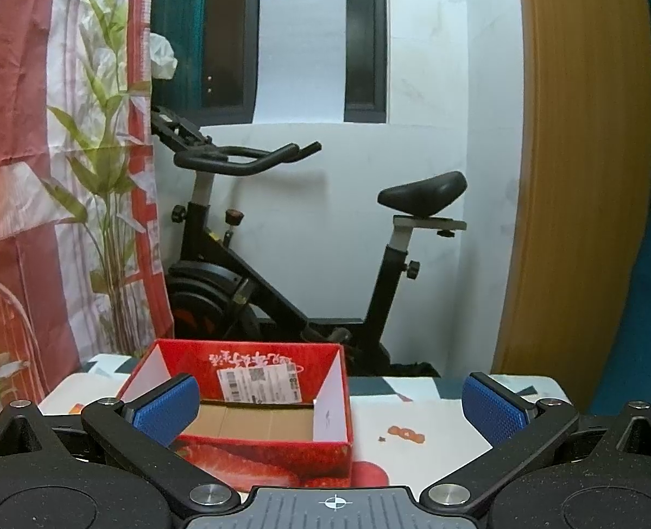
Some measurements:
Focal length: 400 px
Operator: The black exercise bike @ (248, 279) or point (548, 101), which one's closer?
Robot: point (548, 101)
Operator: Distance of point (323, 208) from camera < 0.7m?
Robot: No
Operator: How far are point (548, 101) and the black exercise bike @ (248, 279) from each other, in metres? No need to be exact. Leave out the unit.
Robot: 0.92
